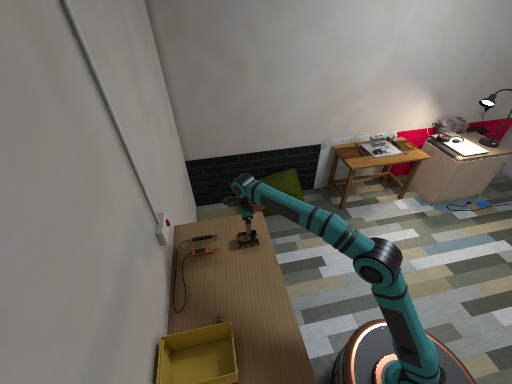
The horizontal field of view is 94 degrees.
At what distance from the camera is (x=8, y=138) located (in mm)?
340

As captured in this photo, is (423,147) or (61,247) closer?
(61,247)

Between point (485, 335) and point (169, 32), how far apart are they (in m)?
2.912

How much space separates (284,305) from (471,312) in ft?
5.412

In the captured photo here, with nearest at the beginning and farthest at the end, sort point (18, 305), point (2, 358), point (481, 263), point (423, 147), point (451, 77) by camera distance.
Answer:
1. point (2, 358)
2. point (18, 305)
3. point (481, 263)
4. point (451, 77)
5. point (423, 147)

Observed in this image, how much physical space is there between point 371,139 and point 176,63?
1877mm

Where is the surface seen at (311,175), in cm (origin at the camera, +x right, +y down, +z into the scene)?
(61.1, -18.2, 263.9)

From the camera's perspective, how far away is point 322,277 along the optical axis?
1.942 m

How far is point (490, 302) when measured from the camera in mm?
1768

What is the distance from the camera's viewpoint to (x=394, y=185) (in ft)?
9.194

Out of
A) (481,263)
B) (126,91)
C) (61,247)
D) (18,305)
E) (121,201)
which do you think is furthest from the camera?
(481,263)

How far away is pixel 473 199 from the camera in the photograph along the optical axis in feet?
8.532

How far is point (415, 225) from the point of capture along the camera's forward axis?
233.8 cm

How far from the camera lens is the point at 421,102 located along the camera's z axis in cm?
233.3

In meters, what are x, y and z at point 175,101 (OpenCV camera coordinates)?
(-0.625, -0.702, 1.861)

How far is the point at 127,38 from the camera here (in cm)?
98.8

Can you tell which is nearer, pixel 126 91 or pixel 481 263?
pixel 126 91

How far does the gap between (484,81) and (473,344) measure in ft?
7.690

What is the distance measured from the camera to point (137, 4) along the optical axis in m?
1.258

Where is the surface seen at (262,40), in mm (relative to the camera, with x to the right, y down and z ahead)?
(47, -1085, 1718)

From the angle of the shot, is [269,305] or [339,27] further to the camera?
[339,27]

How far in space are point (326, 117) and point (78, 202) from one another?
7.006ft

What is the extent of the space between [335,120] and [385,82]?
51.2 cm
